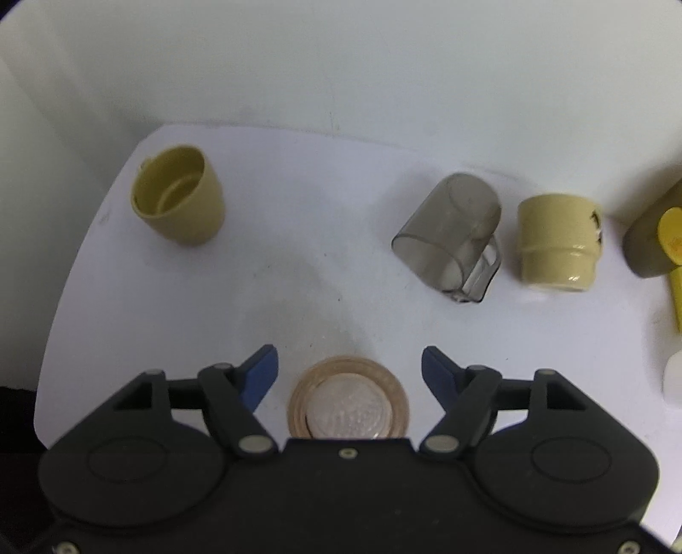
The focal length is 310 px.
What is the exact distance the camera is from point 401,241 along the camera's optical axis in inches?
9.68

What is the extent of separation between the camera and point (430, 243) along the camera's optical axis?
0.224 m

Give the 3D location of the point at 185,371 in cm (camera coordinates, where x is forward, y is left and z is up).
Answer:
(25.5, 15.4, -9.2)

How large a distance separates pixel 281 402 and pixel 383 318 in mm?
115

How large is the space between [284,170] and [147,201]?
0.152m

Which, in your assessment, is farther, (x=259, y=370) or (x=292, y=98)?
(x=292, y=98)

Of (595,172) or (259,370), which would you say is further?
(595,172)

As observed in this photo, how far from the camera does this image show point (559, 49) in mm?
159

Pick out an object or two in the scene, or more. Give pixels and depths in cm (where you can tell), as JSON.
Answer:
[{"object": "cream cup", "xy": [558, 243], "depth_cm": 21.3}, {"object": "smoky grey cup", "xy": [452, 243], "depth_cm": 22.5}, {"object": "amber glass", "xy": [349, 405]}, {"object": "white table", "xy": [298, 264], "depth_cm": 28.9}, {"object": "yellow mug", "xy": [179, 213], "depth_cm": 23.4}]

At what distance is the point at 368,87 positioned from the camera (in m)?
0.267

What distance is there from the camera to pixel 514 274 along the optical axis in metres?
0.281

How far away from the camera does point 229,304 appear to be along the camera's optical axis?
0.908 feet

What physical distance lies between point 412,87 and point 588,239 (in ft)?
0.676

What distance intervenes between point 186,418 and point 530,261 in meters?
0.322

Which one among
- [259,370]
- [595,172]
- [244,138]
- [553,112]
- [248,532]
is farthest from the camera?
[244,138]

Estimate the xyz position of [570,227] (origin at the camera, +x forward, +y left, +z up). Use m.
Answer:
(0.207, -0.178, 0.037)

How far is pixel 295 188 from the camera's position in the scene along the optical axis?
31.9 centimetres

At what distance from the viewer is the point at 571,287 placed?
219mm
